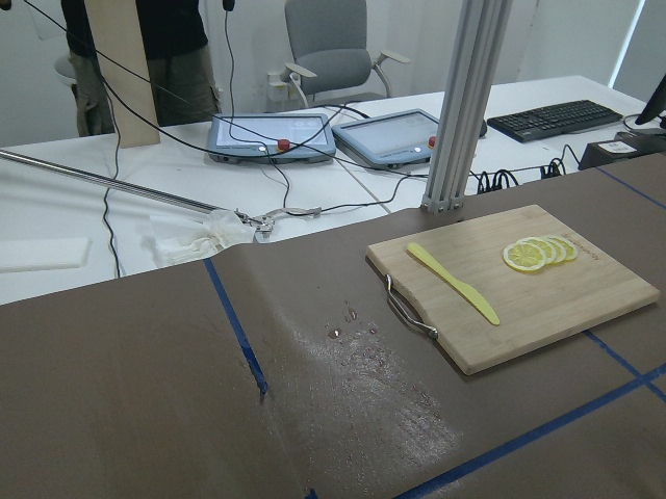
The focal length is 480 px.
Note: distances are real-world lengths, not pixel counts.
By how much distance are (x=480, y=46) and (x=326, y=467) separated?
551 mm

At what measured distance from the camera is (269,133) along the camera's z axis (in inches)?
46.35

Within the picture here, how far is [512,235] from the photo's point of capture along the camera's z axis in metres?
0.738

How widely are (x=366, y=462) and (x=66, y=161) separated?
97.0 cm

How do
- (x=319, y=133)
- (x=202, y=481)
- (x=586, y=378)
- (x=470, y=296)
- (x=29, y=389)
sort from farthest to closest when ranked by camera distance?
(x=319, y=133)
(x=470, y=296)
(x=586, y=378)
(x=29, y=389)
(x=202, y=481)

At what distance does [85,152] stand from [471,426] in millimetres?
1034

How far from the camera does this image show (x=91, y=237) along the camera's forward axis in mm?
866

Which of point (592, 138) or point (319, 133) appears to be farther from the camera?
point (592, 138)

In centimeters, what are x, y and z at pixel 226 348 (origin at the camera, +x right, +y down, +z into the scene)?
(-12.2, 11.0, 55.3)

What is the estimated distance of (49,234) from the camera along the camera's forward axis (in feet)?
2.847

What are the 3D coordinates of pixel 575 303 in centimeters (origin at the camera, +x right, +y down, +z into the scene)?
(31.4, 6.6, 62.6)

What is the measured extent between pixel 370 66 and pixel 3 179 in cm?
179.7

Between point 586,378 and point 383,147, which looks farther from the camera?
point 383,147

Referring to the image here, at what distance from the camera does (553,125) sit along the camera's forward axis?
1.370 m

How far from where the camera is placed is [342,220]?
3.152 feet

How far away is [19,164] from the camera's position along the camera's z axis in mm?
1053

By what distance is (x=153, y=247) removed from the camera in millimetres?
851

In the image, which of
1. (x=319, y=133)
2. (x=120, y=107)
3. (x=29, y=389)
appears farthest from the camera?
(x=319, y=133)

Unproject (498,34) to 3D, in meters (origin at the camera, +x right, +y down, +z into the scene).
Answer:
(0.222, -0.292, 0.648)

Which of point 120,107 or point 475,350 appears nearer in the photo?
point 475,350

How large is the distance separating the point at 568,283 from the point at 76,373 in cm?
61.6

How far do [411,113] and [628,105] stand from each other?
0.794 m

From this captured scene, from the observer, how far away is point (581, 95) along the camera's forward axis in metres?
1.644
